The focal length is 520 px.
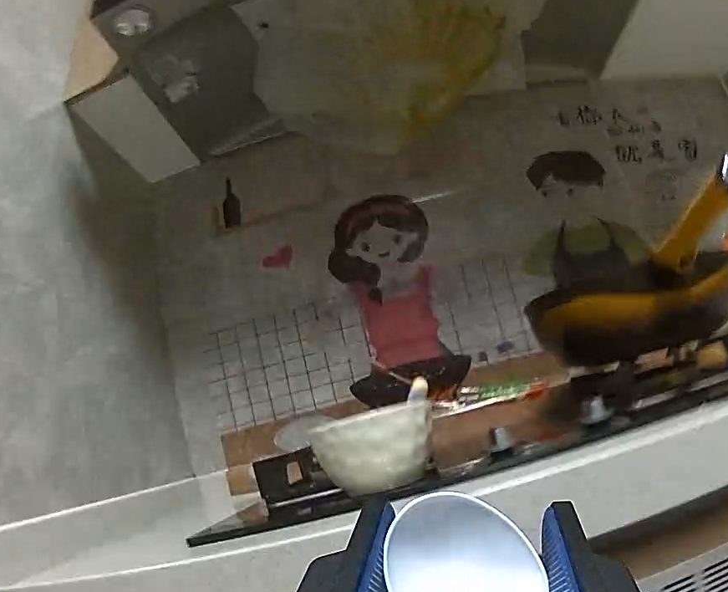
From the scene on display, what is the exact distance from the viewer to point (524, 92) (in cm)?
102.6

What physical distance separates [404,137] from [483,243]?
10.02 inches

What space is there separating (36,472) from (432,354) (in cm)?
67.9

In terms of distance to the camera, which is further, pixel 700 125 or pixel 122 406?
pixel 700 125

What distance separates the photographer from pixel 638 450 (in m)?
0.297

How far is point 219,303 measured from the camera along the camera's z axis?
3.240 ft

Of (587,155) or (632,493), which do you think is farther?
(587,155)

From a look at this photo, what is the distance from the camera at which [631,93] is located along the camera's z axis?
3.299 ft

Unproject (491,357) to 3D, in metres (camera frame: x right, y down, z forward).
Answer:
(0.229, 0.110, 0.907)

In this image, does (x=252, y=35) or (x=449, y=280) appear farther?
(x=449, y=280)

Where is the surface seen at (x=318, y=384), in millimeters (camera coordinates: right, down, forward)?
(-84, 158, 931)

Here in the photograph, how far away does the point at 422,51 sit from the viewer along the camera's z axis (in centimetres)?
78.0

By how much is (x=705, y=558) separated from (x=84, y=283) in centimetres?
85.6

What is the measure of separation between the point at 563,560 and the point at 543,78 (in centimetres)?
111.6

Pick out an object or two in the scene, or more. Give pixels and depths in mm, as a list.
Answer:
- white plastic spoon [460, 581]: 95 mm

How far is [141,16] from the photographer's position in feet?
2.048

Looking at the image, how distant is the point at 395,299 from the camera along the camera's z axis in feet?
3.118

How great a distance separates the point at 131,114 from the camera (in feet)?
2.732
